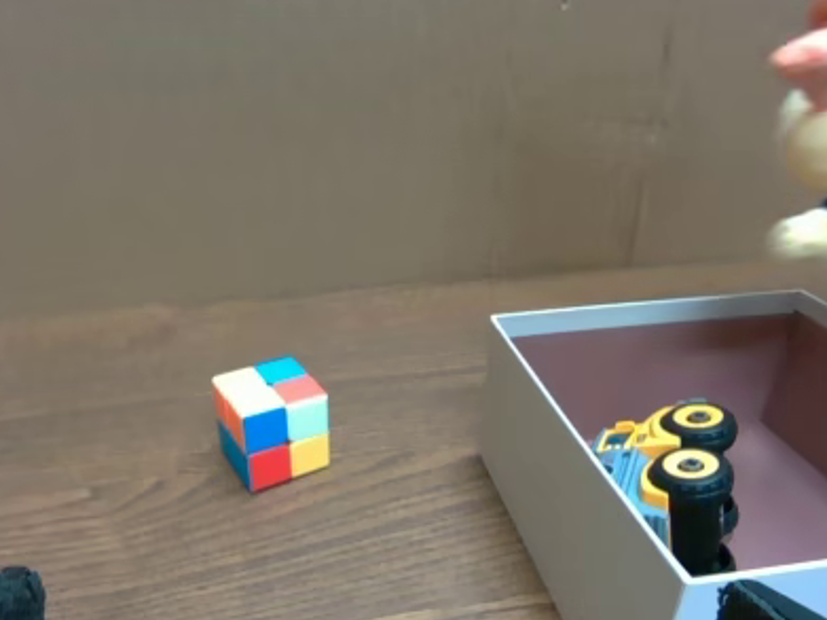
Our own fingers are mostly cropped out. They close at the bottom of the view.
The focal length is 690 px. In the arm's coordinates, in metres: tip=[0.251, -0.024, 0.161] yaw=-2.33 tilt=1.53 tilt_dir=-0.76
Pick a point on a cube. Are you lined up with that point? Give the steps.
Cube: at (269, 396)
Going straight down, the gripper lands: below the image
Offset right in the image ≈ -0.059 m
Offset up in the image ≈ 0.248 m
Image right, in the arm's axes = (cos(yaw), sin(yaw)) = (cos(-2.33), sin(-2.33)) = (-0.688, -0.725)
Image up, in the arm's axes = (-sin(yaw), cos(yaw)) = (0.725, -0.688)
Move = offset right × image right + offset up × image up = -0.059 × (-0.688, -0.725) + 0.248 × (0.725, -0.688) = (0.220, -0.128) m
Target = tip + move = (0.251, -0.024) + (0.220, -0.128) = (0.471, -0.152) m
Length of the move = √(0.220² + (-0.128)²) = 0.255 m
Lined up (within 0.02 m)? 0.255 ≥ 0.02, so no
